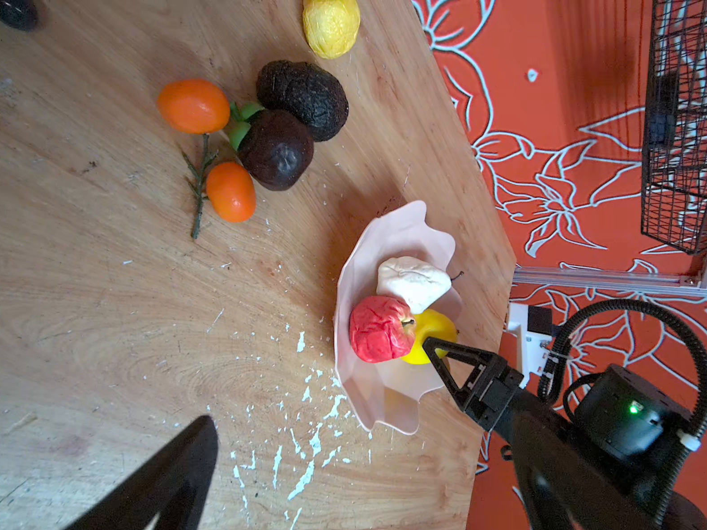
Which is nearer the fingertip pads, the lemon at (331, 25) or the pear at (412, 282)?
the pear
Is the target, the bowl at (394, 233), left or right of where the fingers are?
right
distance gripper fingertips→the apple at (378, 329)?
22.5 centimetres
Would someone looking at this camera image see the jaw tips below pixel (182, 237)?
yes
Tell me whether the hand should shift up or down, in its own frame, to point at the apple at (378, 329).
down
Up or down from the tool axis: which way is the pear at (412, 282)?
down
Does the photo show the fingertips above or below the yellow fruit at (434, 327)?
below
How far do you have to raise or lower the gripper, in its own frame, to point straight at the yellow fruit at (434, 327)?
down by 15.4 centimetres
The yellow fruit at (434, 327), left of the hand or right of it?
right
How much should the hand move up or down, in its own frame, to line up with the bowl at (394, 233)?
down by 5.8 centimetres
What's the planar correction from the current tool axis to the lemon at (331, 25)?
left by 2.5 centimetres, then up by 14.3 centimetres
